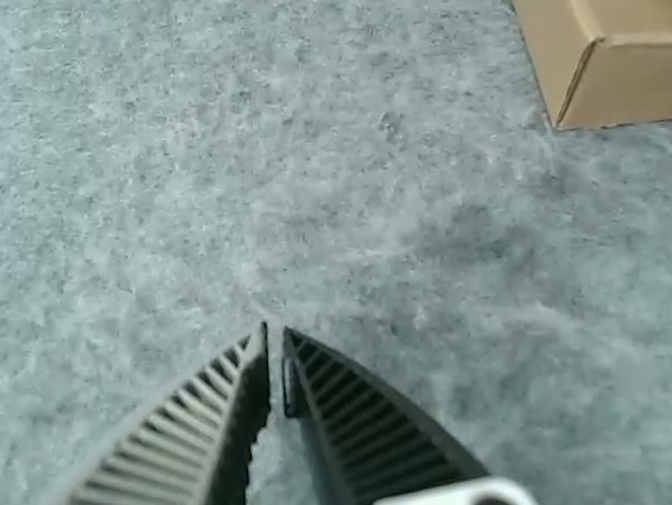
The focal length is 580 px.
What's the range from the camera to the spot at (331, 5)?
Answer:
9.5 inches.
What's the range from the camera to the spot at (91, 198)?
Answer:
8.2 inches.
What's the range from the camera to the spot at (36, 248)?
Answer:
8.0 inches.
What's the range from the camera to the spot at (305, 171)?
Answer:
8.1 inches.
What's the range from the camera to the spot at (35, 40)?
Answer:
9.8 inches.
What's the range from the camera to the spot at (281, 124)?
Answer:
8.5 inches.
